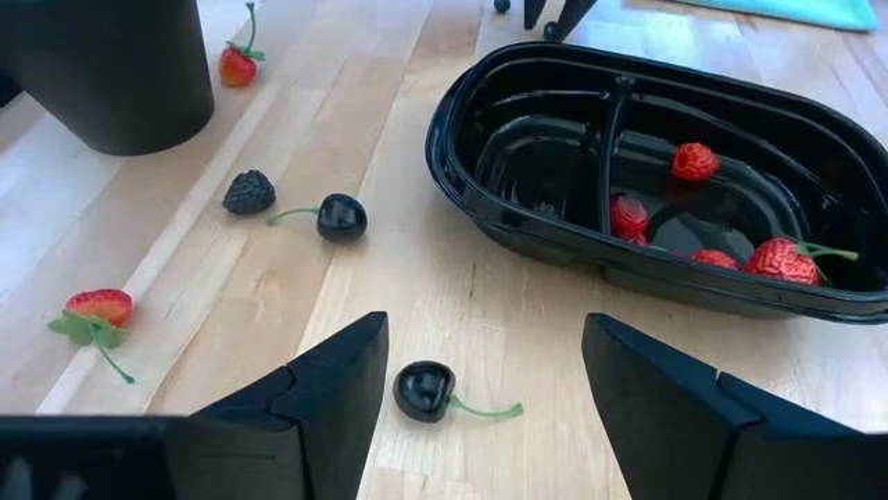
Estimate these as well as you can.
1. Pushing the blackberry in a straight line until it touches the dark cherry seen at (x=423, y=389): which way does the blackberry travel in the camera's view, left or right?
right
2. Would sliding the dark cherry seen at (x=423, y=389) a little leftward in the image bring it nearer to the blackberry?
yes
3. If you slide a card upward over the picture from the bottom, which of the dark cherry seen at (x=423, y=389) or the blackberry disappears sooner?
the dark cherry
